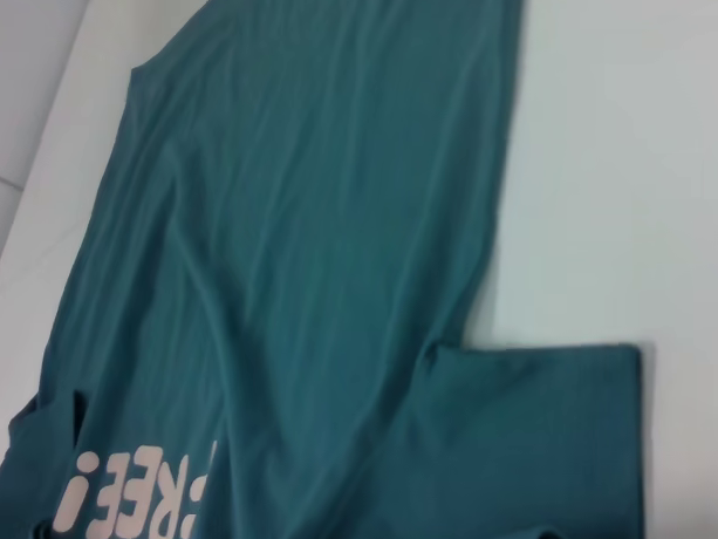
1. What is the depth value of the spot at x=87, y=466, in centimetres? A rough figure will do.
48 cm
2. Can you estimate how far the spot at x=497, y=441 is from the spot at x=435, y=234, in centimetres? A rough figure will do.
10 cm
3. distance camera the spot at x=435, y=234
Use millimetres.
316 mm
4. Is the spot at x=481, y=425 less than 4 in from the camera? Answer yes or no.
no
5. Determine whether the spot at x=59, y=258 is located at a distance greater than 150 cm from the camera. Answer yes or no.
no
